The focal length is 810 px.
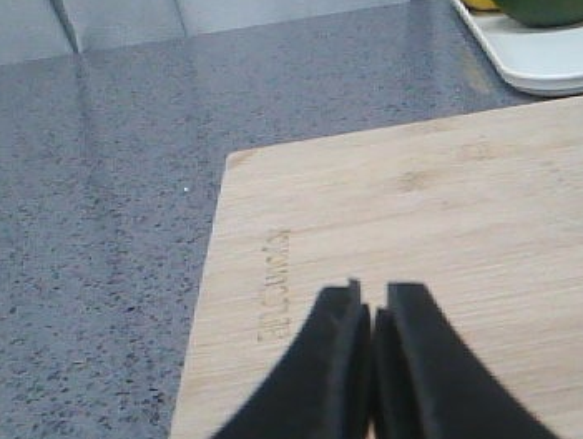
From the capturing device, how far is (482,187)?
1.007ft

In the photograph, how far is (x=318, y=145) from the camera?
1.225 feet

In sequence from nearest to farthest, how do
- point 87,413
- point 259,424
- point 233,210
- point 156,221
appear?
point 259,424 → point 87,413 → point 233,210 → point 156,221

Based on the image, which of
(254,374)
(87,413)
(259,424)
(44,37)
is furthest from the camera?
(44,37)

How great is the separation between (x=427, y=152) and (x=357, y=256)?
0.086 m

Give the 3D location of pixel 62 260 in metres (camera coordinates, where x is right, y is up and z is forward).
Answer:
(-0.095, -0.016, 0.355)

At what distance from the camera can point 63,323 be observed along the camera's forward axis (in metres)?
0.309

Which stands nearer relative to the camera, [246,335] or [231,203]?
[246,335]

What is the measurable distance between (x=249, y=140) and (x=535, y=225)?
7.98 inches

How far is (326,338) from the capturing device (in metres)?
0.102

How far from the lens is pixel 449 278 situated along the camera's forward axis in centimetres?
25.5

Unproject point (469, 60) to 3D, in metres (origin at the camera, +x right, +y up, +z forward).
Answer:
(0.111, 0.099, 0.499)

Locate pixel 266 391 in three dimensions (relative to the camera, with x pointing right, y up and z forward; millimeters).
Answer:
(-2, -18, 87)

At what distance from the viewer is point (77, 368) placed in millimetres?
282

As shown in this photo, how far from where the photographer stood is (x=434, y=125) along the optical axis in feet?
1.211

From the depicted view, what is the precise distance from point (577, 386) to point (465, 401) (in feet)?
0.437

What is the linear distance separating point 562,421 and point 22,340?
193mm

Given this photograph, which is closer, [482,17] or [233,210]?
[233,210]

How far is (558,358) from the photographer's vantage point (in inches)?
8.36

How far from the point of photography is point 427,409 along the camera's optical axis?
8.1 centimetres

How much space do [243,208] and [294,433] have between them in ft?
0.825

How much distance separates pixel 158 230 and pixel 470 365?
0.283 m
